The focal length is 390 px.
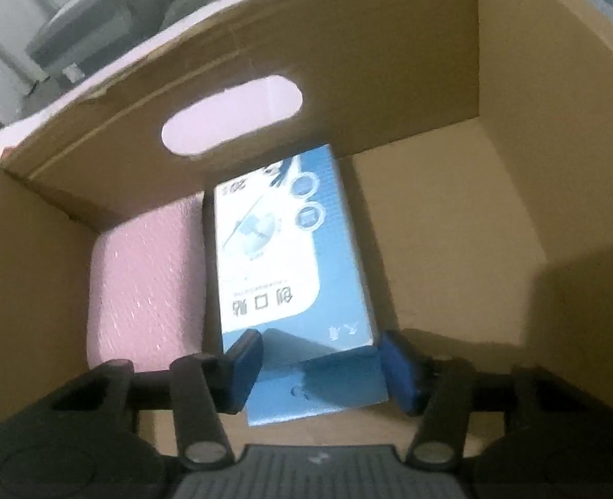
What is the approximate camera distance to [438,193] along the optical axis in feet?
0.60

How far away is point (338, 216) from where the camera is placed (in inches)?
5.70

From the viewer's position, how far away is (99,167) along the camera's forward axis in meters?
0.19

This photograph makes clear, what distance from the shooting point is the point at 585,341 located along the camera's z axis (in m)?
0.13

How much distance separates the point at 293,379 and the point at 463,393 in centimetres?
7.2

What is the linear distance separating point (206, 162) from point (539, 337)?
0.602ft

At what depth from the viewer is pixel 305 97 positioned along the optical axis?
0.17 meters

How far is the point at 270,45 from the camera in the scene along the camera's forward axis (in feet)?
0.48

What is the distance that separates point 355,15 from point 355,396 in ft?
0.48

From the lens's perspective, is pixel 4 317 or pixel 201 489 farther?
pixel 4 317

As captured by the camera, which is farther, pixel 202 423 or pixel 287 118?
pixel 287 118

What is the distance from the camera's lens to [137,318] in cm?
17.4

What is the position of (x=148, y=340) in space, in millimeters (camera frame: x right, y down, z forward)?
(-74, 42, 168)

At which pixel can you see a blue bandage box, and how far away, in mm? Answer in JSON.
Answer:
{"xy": [294, 264], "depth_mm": 143}

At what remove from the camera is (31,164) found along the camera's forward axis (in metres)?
0.17

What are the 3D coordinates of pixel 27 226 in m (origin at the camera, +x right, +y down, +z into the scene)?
(-0.160, -0.013, 0.180)

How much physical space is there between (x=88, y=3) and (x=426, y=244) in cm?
172.8

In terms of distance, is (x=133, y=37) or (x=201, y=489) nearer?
(x=201, y=489)

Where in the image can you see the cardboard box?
(573,181)
